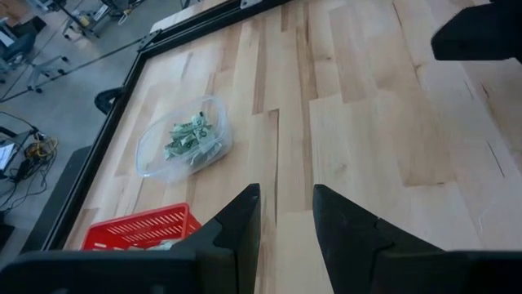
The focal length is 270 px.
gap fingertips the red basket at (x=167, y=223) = 240 mm
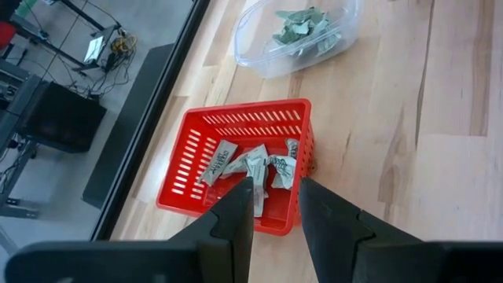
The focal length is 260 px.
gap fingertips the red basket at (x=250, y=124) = 169 mm
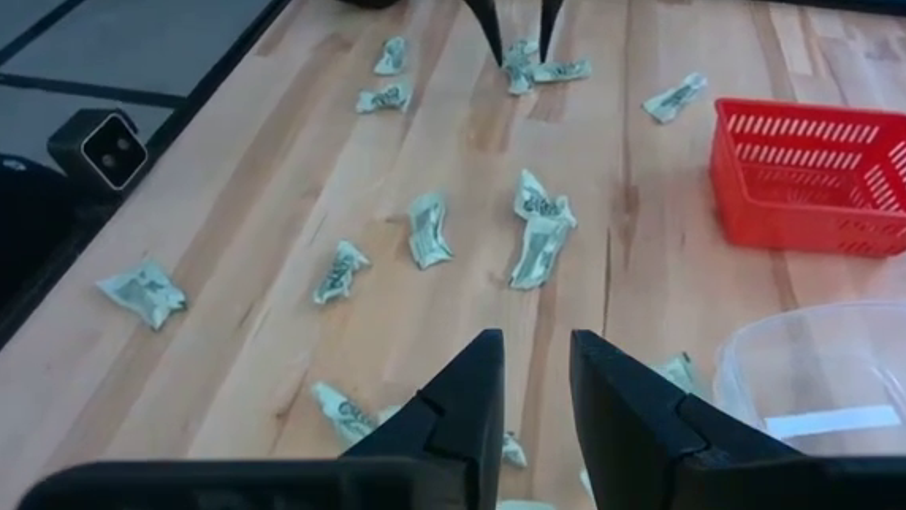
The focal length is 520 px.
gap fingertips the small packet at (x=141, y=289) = 331 mm
